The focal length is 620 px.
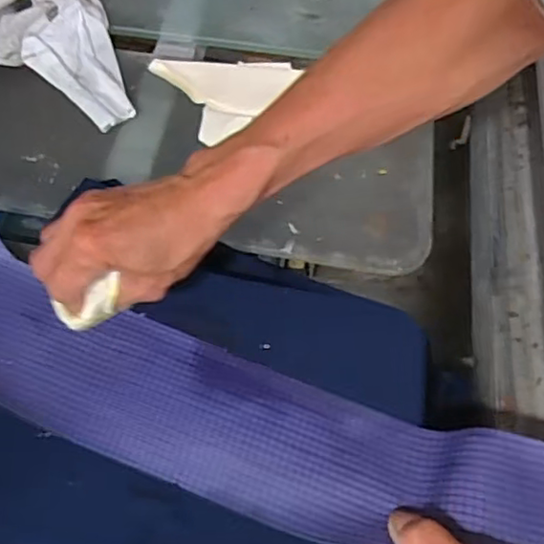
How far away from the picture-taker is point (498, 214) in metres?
0.490

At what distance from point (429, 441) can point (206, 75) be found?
0.341 m

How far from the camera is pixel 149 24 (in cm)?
58.5

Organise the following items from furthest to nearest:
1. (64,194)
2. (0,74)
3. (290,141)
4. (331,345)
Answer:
(0,74), (64,194), (331,345), (290,141)

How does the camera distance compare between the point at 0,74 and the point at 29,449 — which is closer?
the point at 29,449

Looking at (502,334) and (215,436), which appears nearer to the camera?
(215,436)

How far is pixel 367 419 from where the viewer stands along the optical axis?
0.399 metres

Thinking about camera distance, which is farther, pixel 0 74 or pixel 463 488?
pixel 0 74

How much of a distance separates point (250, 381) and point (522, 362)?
0.177 meters

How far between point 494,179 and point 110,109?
0.317 meters

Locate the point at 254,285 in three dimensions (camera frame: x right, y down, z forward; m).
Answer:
(-0.013, 0.009, 0.441)

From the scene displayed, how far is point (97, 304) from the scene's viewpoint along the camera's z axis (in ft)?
1.270

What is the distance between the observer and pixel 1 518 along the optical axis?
1.125ft

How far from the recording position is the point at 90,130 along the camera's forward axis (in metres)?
0.507

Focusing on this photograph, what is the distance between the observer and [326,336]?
426mm

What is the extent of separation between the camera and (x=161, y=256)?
361mm

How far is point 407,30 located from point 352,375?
0.693ft

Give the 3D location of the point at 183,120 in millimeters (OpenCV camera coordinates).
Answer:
(-76, -129, 520)

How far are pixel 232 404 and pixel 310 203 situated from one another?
0.565 ft

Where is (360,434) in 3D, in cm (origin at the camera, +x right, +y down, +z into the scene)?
(5.3, 9.8, 39.2)

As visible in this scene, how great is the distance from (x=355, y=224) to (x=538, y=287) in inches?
5.20

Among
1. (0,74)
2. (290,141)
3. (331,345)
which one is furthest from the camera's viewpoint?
(0,74)

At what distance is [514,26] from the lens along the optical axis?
0.342 m
